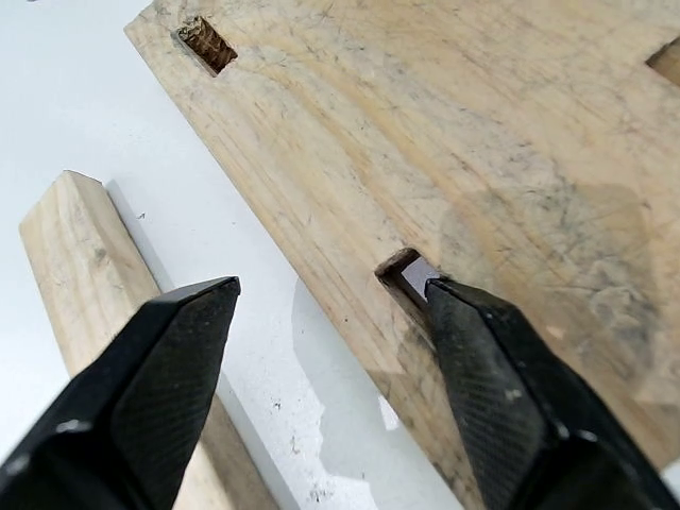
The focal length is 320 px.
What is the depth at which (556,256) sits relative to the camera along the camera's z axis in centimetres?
8.6

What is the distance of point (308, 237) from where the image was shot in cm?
11.3

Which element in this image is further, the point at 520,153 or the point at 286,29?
the point at 286,29

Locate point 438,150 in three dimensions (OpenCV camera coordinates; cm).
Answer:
(3.1, -3.9, 10.2)

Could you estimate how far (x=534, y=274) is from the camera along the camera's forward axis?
8.7cm

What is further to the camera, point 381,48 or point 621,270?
point 381,48

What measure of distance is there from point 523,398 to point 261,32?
6.70 inches

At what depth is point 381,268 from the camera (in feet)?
0.340

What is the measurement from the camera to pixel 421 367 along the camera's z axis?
96 mm

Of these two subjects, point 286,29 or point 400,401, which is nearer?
point 400,401

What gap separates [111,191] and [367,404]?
172 millimetres

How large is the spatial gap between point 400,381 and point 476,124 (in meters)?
0.083

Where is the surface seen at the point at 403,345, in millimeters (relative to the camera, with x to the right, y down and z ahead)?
(19, 23, 99)

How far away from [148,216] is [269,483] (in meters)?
0.136

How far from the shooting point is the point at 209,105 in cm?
13.0

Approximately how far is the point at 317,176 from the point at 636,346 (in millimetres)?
100

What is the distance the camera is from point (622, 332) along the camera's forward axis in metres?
0.079

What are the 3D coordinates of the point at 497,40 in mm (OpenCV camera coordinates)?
(52, -77, 107)

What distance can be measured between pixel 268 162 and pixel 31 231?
0.429 ft

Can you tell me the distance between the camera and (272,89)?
0.126m

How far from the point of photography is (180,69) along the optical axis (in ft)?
0.463
